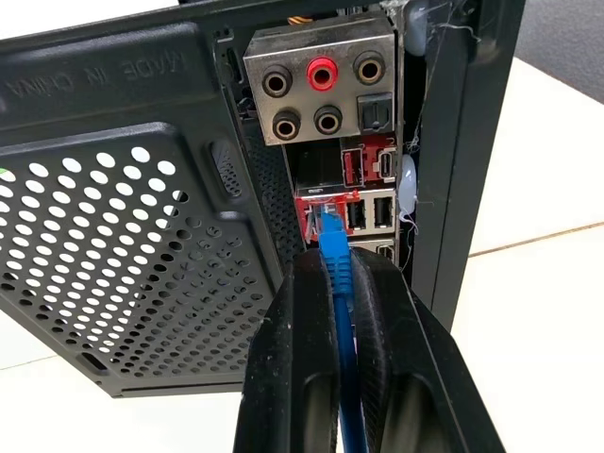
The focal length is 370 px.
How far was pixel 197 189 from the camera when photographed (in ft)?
0.371

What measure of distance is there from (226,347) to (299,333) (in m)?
0.124

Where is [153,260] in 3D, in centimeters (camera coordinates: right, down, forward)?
(-5.2, 1.3, 13.5)

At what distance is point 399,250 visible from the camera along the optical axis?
5.26 inches

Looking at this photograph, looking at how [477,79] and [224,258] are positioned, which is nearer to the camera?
[477,79]

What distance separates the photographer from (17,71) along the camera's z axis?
87 mm

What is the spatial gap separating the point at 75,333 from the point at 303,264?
14.3 cm

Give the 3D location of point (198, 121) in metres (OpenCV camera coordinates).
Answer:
(-0.026, -0.028, 0.098)

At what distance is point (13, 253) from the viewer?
0.433ft

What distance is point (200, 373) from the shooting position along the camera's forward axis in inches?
7.54

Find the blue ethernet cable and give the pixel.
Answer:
(334, 255)

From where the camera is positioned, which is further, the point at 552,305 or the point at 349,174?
the point at 552,305

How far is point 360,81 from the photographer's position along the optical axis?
91 millimetres

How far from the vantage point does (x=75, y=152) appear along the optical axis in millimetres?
103

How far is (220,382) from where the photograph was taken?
0.198 m

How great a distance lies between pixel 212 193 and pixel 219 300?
54 millimetres

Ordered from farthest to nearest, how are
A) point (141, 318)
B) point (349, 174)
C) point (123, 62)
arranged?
point (141, 318), point (349, 174), point (123, 62)

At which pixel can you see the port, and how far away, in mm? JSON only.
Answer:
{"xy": [310, 216], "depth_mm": 122}

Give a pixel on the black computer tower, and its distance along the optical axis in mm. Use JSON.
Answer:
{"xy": [122, 190], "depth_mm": 113}
